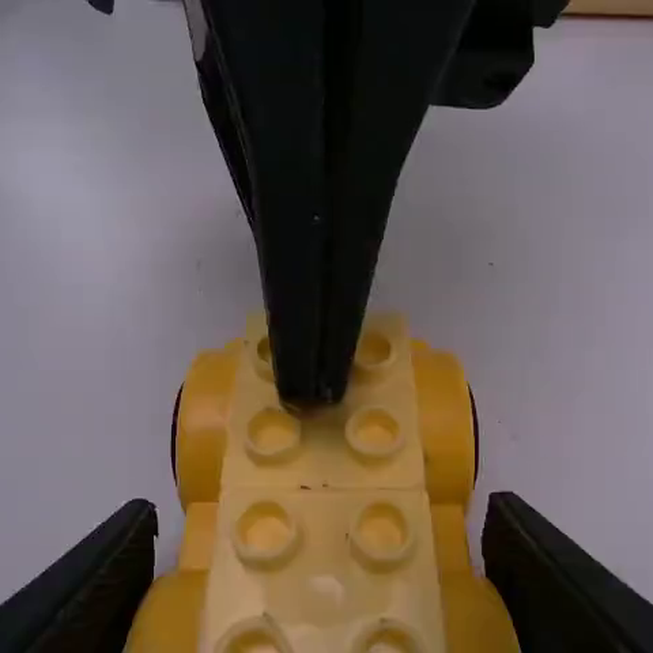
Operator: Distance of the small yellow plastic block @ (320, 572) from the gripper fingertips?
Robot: 0.021 metres
